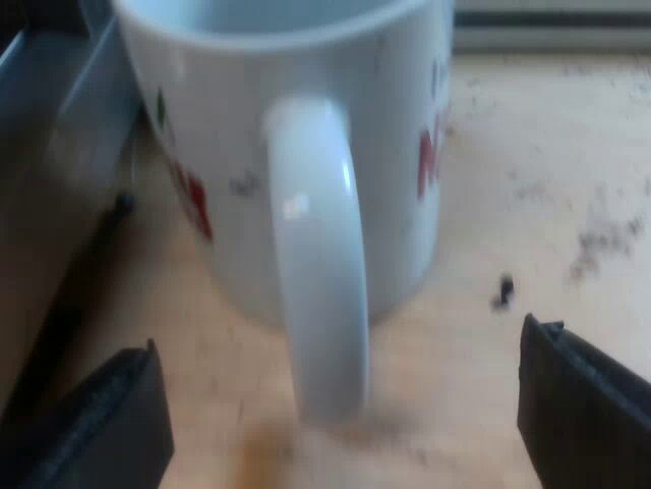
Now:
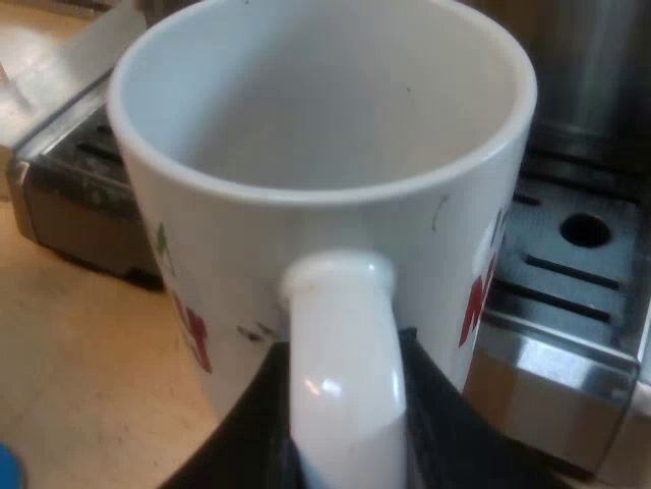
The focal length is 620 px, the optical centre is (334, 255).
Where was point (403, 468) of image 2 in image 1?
moved
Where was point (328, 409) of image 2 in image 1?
moved
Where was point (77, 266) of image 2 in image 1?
out of view
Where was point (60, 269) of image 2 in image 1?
out of view
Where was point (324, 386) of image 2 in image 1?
moved
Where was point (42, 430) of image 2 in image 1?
out of view
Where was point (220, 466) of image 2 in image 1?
on the gripper
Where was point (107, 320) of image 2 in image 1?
out of view
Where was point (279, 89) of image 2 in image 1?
out of view
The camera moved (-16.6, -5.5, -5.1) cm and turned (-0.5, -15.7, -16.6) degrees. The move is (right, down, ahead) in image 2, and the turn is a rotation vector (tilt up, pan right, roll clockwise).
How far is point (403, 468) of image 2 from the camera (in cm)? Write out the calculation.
Match in image 1: it moved, so can't triangulate
Estimated depth: about 8.5 cm
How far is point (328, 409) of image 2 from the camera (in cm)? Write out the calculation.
Match in image 1: it moved, so can't triangulate
Estimated depth: about 8.6 cm
